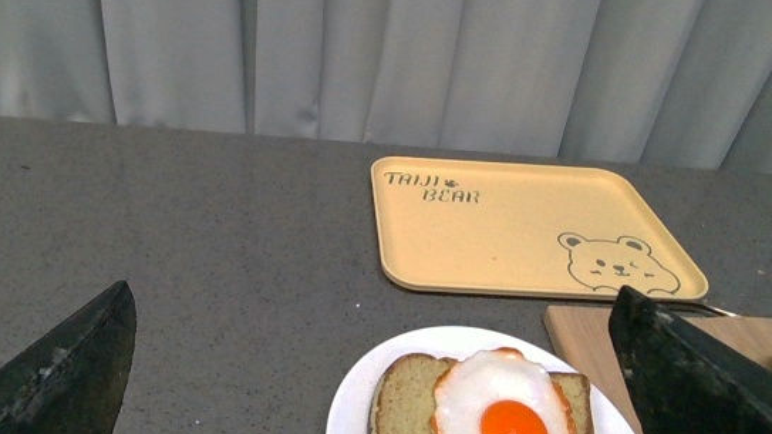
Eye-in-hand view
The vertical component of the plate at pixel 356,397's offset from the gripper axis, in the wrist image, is 239 mm down.
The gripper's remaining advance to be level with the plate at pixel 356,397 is 184 mm.
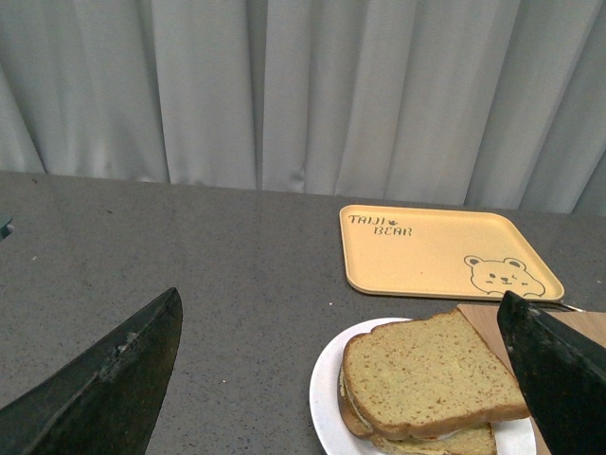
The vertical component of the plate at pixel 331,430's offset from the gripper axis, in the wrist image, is 243 mm down.
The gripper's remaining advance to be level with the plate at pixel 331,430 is 117 mm.
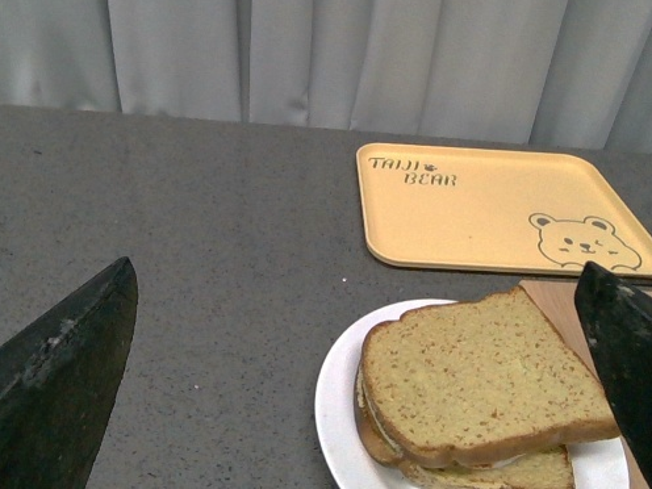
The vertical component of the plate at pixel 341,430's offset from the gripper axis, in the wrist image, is 243 mm down.
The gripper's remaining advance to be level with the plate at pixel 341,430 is 134 mm.
